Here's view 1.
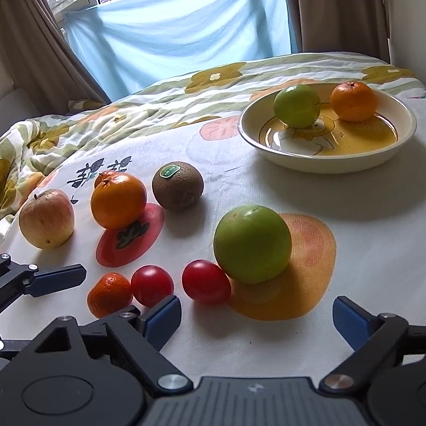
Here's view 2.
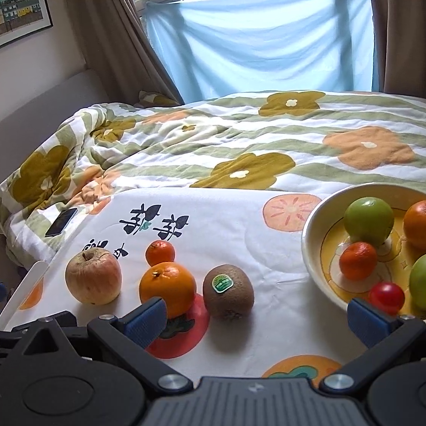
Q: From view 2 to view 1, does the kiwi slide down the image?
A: no
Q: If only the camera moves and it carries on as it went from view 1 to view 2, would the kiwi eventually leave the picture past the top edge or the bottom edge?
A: the bottom edge
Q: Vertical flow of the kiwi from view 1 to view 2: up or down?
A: down
